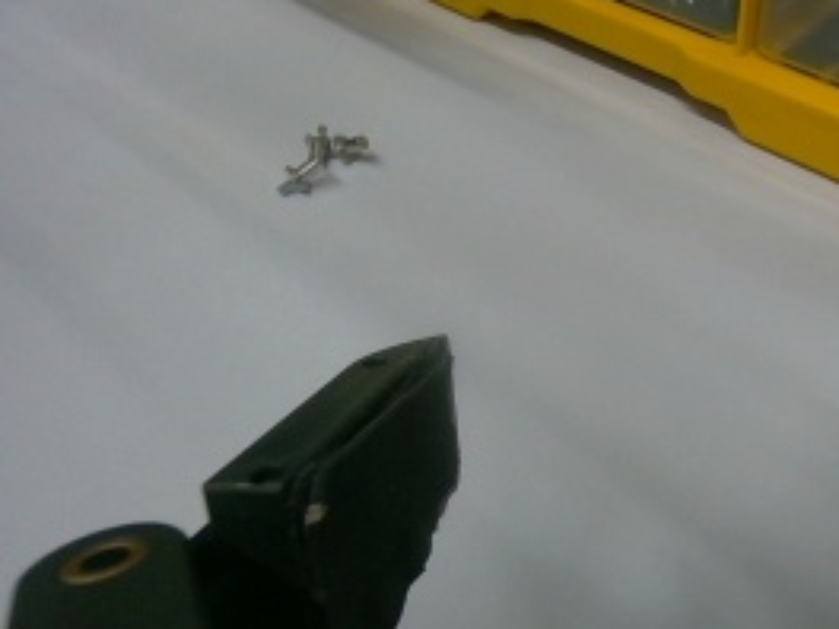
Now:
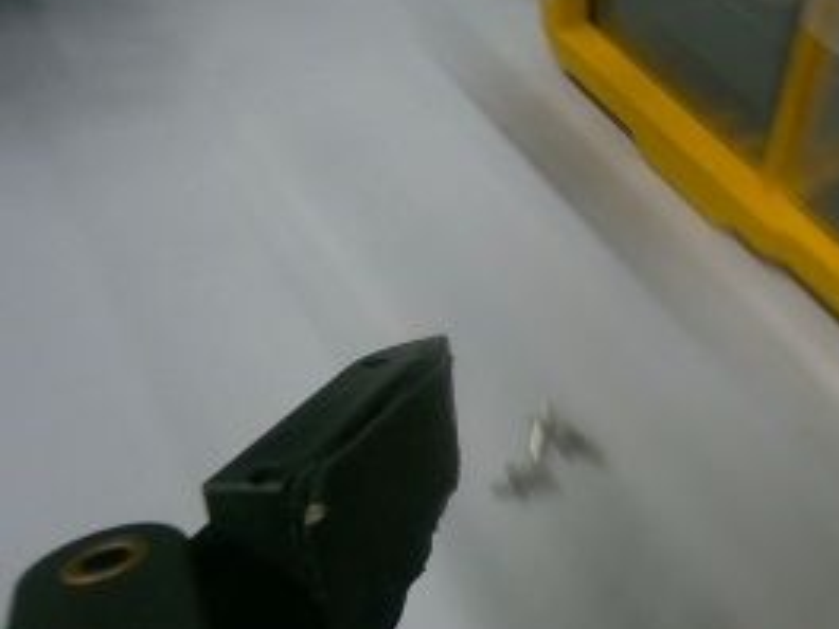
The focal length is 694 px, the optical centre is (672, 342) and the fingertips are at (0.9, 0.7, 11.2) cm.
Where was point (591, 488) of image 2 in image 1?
[370, 177]
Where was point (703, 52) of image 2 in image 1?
out of view
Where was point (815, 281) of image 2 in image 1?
[549, 19]
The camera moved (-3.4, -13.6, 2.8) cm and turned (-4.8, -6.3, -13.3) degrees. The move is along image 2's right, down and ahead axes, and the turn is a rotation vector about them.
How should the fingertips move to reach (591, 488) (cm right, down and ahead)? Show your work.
In image 1: (370, 177)
Lens distortion: small
Corrected for the turn = (370, 177) rotated by (4.8, 6.3, 13.3) degrees = (501, 66)
Shift in y = 66 - 488 = -422 px
Pixels from centre = 66 - 342 = -276 px
Depth = (focal length · move down - pixels from centre · move ahead) / shift = (694 · (-13.6) - (-276) · 2.8) / (-422) = (-9438.4 - (-772.8)) / (-422) = -8665.6 / (-422) = 20.5 cm
Right of the camera = (x - centre x) · depth / focal length = (591 - 672) · 20.5 / 694 = -2.4 cm
Down from the camera = (y - centre y) · depth / focal length = (488 - 342) · 20.5 / 694 = 4.3 cm
Offset = (right, down, depth) - fingertips = (-2.4, 4.3, 20.5) - (0.9, 0.7, 11.2) = (-3.3, 3.6, 9.3) cm
Between the fingers? no
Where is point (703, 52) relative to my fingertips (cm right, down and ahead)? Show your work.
In image 1: out of view, so can't triangulate
Depth ≈ 24.5 cm
Right of the camera = (x - centre x) · depth / focal length = (703 - 672) · 24.5 / 694 = 1.1 cm
Down from the camera = (y - centre y) · depth / focal length = (52 - 342) · 24.5 / 694 = -10.2 cm
Offset = (right, down, depth) - fingertips = (1.1, -10.2, 24.5) - (0.9, 0.7, 11.2) = (0.2, -10.9, 13.3) cm
Between the fingers? no
